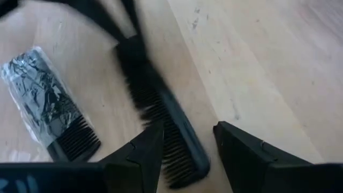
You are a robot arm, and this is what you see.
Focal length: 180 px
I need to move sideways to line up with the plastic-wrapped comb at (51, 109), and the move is 3.5 in to the left.
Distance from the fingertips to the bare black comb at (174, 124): 0.4 in.
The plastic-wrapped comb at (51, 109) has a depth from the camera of 4.4 in.
